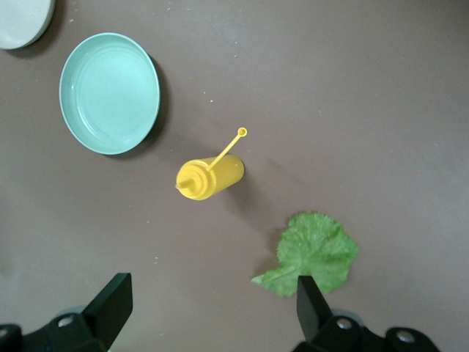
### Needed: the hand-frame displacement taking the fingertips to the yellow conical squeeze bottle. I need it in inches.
left: 1.0 inches, up: 1.6 inches, forward: 6.2 inches

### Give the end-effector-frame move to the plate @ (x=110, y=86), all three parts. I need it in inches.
left: 8.1 inches, up: 7.1 inches, forward: 14.0 inches

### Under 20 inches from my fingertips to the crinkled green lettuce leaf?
yes

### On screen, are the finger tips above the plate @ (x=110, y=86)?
no

